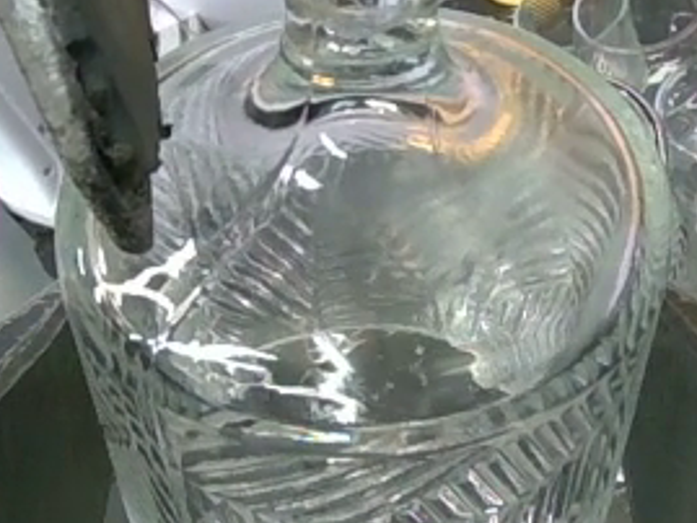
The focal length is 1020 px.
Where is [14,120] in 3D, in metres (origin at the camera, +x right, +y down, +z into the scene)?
(-0.176, -0.075, 0.537)

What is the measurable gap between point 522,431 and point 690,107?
1.196 ft

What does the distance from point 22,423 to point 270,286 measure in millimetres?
25

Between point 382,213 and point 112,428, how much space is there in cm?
3.1

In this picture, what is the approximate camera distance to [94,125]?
76 mm

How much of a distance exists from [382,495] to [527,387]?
1.7 centimetres

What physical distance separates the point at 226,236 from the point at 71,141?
1.04 inches

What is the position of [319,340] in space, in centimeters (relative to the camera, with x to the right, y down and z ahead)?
(-0.3, 0.7, 9.8)

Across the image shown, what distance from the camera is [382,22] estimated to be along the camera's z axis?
9.2 centimetres

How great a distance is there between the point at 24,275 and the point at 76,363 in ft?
2.431

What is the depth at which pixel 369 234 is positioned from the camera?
99 mm

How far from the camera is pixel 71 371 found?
0.102m

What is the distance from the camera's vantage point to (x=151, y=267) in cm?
10.1

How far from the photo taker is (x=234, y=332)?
98 mm

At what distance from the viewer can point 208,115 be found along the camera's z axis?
0.344 feet

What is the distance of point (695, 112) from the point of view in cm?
42.6

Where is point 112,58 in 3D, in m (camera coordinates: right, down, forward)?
(-0.018, -0.016, 0.079)

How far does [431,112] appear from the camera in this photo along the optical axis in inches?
3.91
